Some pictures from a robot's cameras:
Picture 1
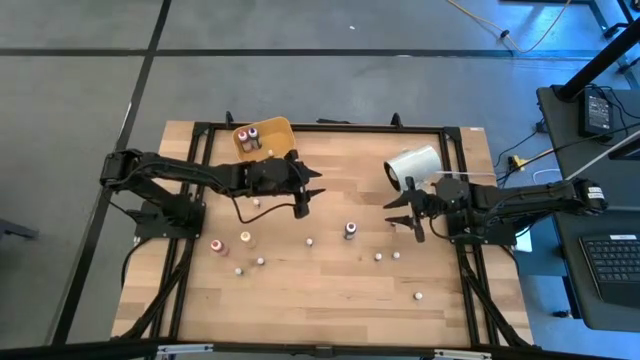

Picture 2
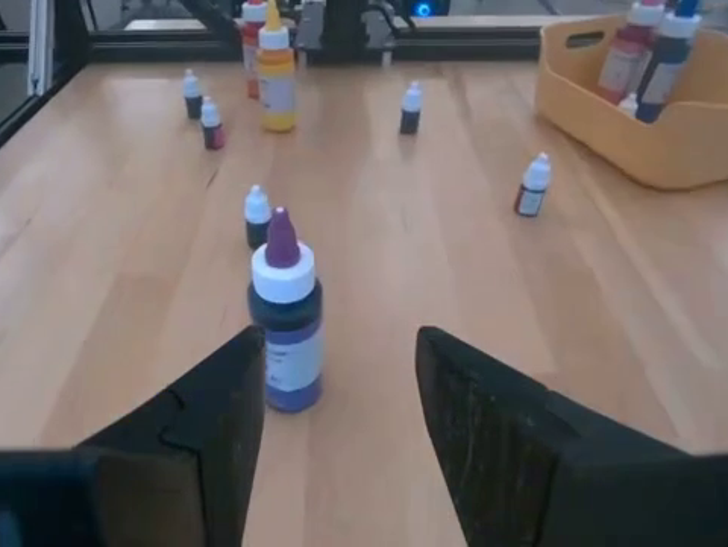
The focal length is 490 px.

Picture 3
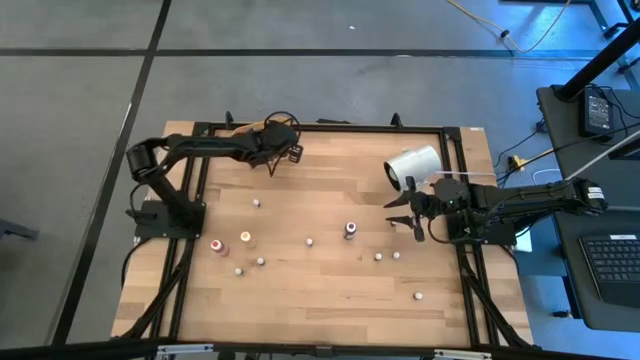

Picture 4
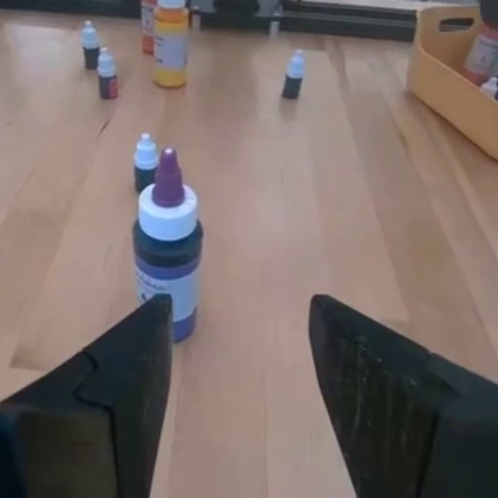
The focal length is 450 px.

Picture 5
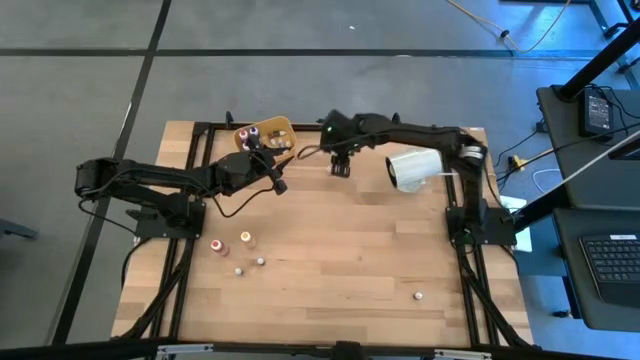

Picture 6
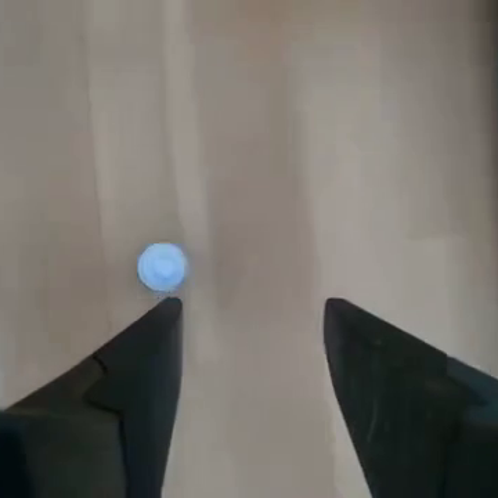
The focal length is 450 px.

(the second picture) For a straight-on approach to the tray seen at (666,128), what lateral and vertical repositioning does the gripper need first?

25.5 cm to the right and 2.8 cm up.

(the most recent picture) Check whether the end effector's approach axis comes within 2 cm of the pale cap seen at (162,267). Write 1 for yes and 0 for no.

0

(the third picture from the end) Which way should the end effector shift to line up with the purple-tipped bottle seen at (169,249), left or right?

My answer: left.

